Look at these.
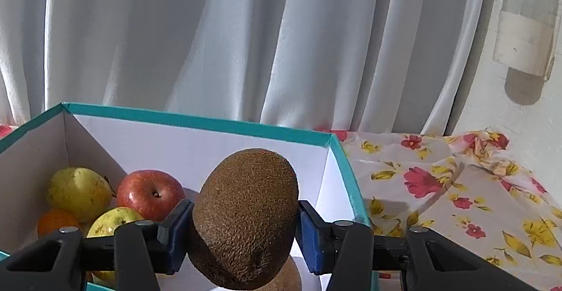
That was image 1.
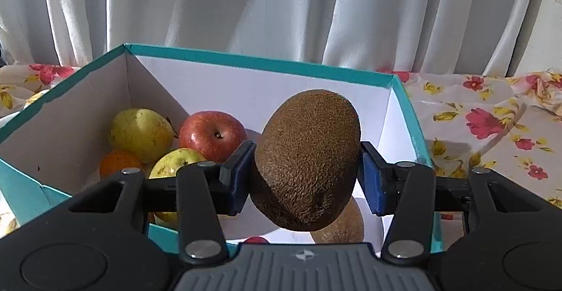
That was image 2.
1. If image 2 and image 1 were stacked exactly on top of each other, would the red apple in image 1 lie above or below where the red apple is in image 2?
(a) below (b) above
a
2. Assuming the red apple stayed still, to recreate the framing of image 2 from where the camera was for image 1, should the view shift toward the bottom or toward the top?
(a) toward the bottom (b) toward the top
a
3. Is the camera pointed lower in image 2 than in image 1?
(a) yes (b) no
a
